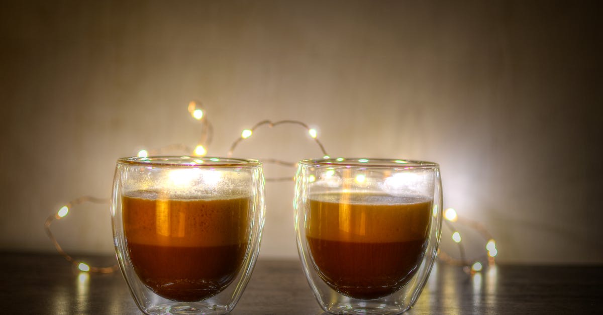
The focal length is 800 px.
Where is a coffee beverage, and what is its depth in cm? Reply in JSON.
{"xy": [367, 240], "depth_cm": 44.8}
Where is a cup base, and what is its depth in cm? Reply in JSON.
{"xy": [186, 309], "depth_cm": 45.9}
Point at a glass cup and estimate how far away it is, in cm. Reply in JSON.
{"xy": [187, 231], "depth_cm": 43.9}
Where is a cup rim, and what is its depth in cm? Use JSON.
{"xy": [190, 161], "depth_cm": 49.1}
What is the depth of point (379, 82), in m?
0.62
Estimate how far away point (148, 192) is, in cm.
44.4
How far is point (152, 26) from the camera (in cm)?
61.1
